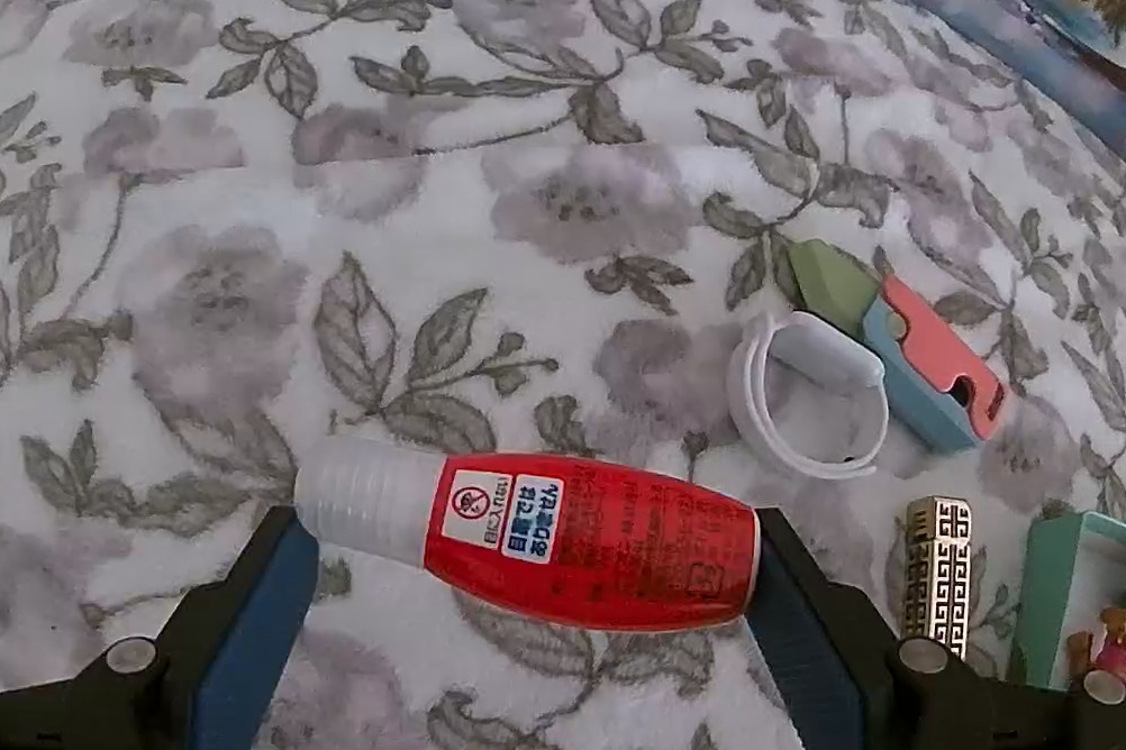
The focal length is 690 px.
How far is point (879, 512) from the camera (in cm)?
21.4
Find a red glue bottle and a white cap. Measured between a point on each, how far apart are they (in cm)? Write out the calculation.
Red glue bottle: at (575, 541), depth ≈ 9.8 cm
White cap: at (363, 496), depth ≈ 10.2 cm
Gap across the image ≈ 3.3 cm
Depth gap = 10.2 - 9.8 = 0.4 cm
Total distance = sqrt(gap across the image^2 + depth gap^2) = sqrt(3.3^2 + 0.4^2) = 3.3 cm
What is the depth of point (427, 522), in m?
0.100
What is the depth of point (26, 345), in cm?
19.1
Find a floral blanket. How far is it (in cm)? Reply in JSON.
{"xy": [232, 116], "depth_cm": 23.4}
